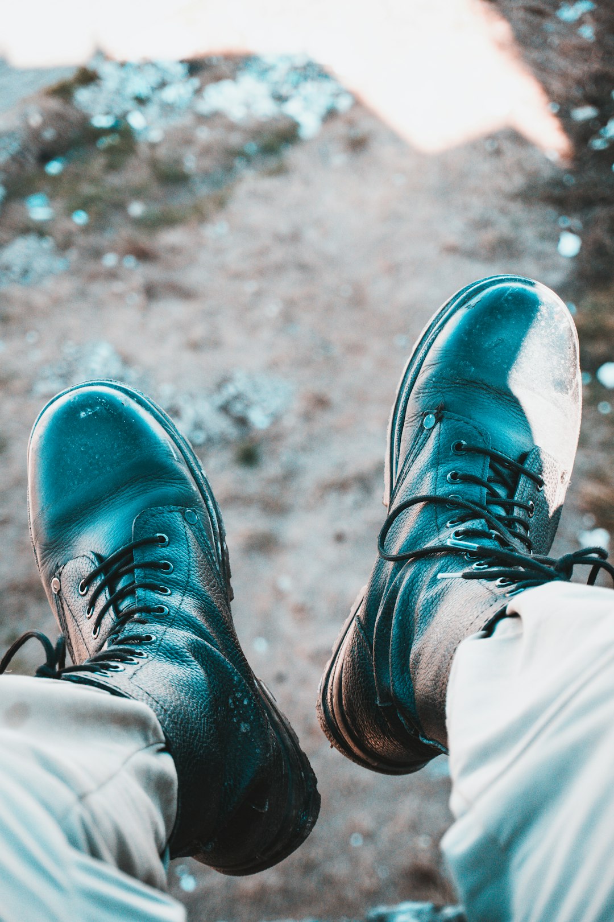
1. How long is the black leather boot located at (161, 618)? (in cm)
27.6
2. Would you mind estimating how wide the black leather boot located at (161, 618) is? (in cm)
12.8
